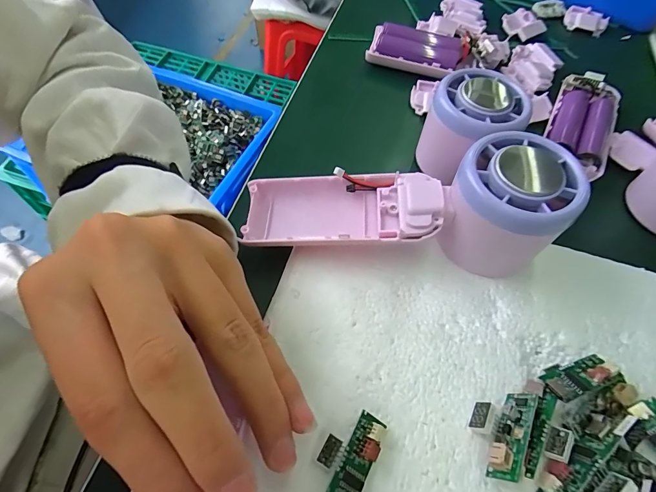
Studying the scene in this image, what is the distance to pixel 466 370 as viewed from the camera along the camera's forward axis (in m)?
0.175

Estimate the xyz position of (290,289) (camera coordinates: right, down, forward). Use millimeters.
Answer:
(-20, 23, 196)

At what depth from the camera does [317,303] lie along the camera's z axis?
190mm

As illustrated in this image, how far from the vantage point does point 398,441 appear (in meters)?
0.157

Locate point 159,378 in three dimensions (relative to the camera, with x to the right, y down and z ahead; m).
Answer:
(-0.047, 0.037, 0.102)

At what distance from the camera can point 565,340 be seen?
18.4 cm

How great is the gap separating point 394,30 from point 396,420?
29.0 cm

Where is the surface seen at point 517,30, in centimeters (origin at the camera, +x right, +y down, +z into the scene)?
(17.3, -19.7, 33.6)

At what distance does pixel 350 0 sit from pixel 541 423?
401 millimetres

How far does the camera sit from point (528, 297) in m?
0.195

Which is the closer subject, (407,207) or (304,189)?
(407,207)

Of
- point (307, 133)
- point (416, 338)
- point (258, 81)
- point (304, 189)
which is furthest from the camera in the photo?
point (258, 81)

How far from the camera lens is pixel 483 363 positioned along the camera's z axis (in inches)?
6.96

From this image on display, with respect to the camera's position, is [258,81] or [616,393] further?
[258,81]

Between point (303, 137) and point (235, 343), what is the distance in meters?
0.250

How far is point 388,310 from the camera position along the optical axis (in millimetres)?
190

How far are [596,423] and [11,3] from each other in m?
0.378

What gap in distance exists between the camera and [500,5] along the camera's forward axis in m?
0.367

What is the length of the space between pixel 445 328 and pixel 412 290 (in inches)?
0.98

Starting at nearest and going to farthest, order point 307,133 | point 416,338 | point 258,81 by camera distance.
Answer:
1. point 416,338
2. point 307,133
3. point 258,81

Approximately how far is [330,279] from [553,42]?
1.050ft

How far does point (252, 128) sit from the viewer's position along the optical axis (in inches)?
23.38

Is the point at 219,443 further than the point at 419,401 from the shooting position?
No
